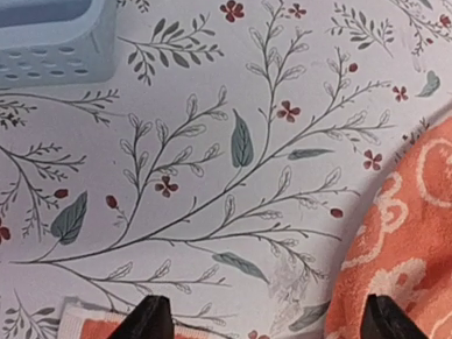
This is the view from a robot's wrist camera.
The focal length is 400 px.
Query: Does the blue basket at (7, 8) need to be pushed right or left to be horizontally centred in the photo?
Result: right
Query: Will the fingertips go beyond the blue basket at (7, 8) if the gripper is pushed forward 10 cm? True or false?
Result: false
